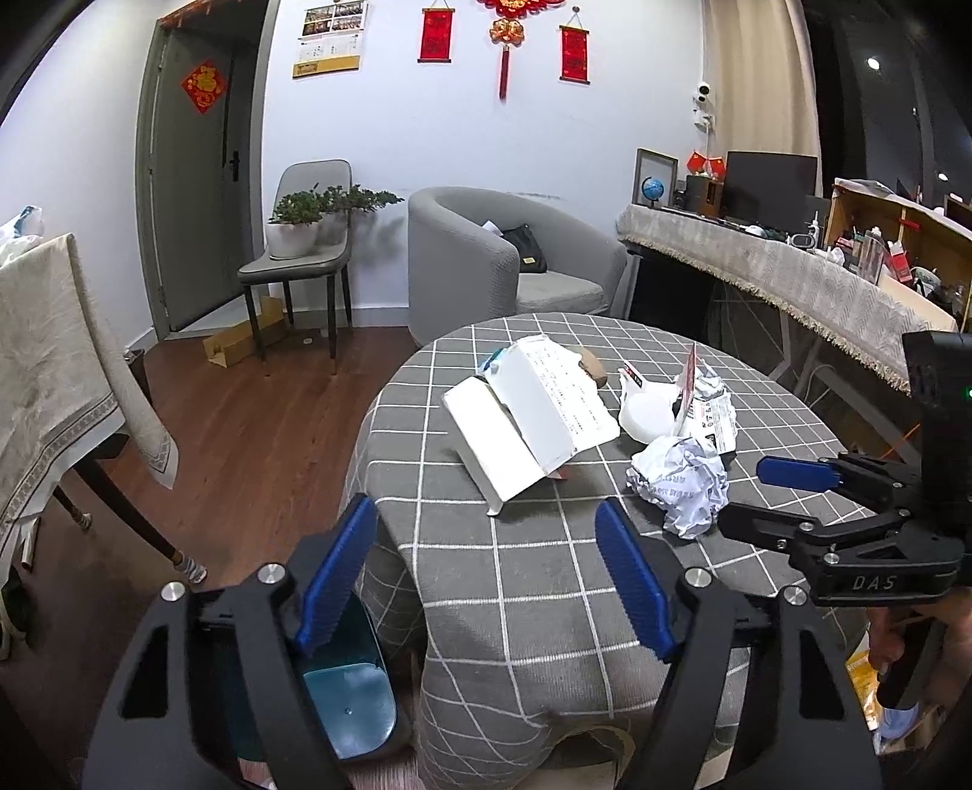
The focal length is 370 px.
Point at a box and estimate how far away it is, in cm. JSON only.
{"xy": [517, 423], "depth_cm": 20.6}
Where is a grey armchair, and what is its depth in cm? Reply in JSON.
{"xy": [463, 273], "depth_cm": 99.8}
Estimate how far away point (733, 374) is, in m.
0.392
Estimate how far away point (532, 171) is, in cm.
143.8
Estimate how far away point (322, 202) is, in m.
1.152
